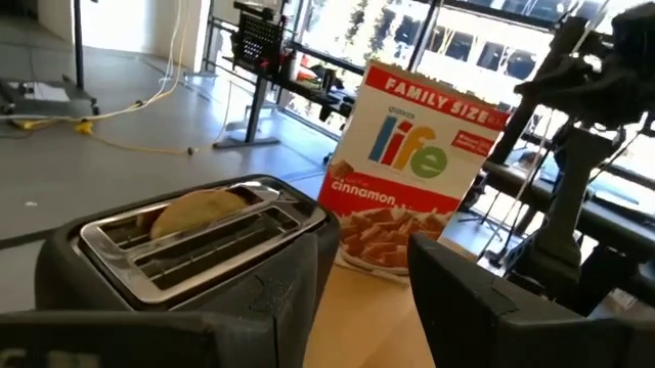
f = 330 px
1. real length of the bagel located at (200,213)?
About 8.1 centimeters
